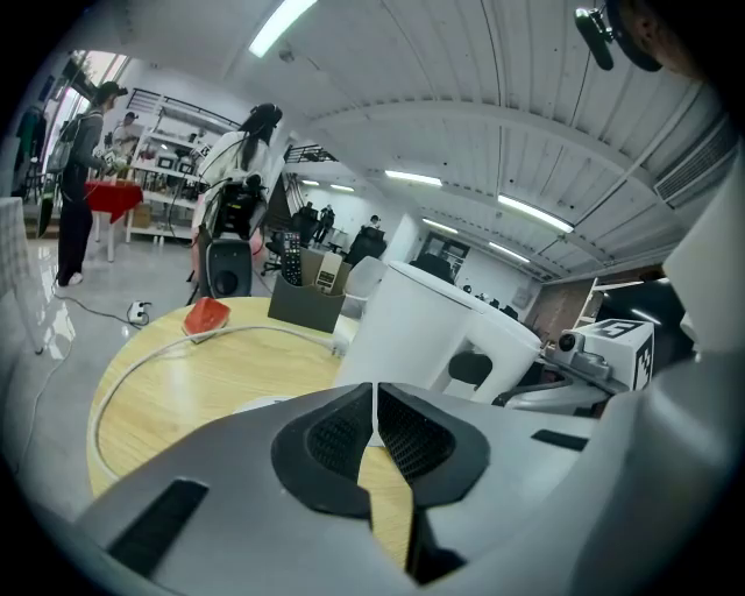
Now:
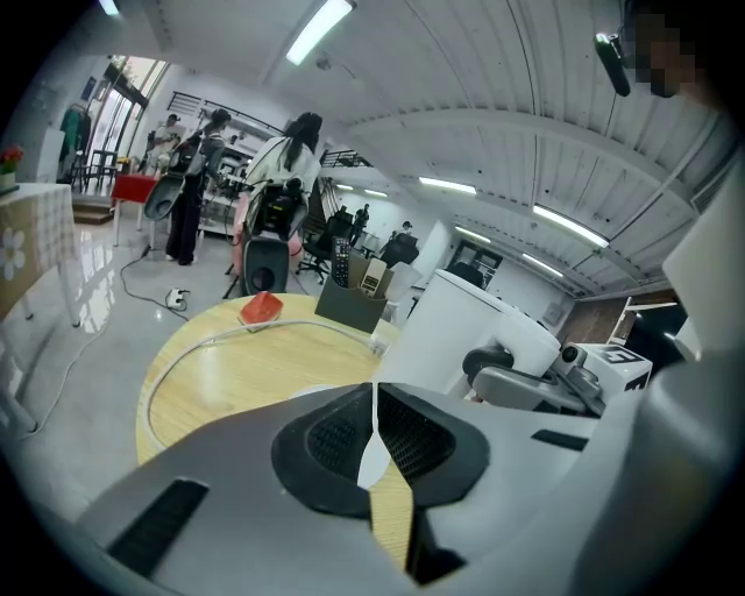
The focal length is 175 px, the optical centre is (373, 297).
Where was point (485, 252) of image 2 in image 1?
[453, 242]
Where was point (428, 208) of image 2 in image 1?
[395, 202]
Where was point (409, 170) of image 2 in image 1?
[374, 164]
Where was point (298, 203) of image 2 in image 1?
[257, 200]
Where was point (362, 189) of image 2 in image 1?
[328, 184]
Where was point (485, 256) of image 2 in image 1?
[453, 247]
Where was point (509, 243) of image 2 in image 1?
[475, 233]
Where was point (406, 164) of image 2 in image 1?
[372, 158]
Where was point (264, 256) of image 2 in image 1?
[226, 259]
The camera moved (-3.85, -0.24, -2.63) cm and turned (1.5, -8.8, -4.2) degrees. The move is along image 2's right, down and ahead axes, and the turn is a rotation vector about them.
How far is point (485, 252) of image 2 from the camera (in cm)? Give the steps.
In image 1: (453, 242)
Lens distortion: too large to triangulate
Depth ~ 410.0 cm
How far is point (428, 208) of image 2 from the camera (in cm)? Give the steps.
In image 1: (395, 202)
Lens distortion: small
With the camera's turn undone = (395, 202) rotated by (-1.5, 8.8, 4.2) degrees = (430, 208)
Disparity in x = 430 - 428 = 2 px, too small to triangulate
Depth ~ 429.9 cm
